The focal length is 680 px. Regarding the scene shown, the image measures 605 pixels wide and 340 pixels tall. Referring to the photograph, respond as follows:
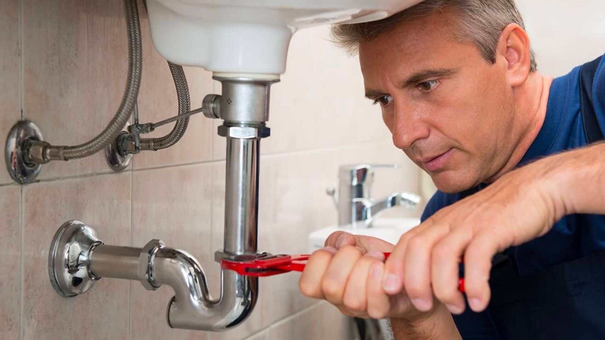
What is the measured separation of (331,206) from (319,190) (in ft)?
0.30

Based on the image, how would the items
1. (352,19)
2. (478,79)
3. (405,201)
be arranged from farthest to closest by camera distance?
(405,201) > (478,79) > (352,19)

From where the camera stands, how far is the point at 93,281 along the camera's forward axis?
898mm

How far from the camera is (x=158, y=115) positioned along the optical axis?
3.35ft

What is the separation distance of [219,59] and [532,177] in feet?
1.11

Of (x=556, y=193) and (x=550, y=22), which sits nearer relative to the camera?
(x=556, y=193)

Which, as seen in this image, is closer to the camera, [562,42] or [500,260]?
[500,260]

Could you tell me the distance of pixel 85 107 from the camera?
88 centimetres

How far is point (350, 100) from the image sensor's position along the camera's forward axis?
1.80m

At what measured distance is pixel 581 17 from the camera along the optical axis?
2252 millimetres

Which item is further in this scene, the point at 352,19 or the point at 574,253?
the point at 574,253

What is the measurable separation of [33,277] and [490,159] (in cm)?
69

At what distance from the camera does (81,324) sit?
0.90 meters

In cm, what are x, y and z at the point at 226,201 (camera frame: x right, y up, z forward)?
(-9, -3, 77)

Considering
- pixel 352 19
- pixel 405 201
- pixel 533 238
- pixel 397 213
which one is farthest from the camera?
pixel 397 213

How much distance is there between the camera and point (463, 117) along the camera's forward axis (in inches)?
40.1

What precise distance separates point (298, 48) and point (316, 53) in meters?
0.10

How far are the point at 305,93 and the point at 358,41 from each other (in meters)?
0.47

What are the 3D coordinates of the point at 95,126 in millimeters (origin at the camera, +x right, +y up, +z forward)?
(-272, 58, 896)

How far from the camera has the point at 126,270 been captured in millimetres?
847

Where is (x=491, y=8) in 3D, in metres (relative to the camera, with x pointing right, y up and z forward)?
(0.29, 0.25, 1.04)

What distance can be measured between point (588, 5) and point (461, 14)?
146cm

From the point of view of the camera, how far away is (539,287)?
109 centimetres
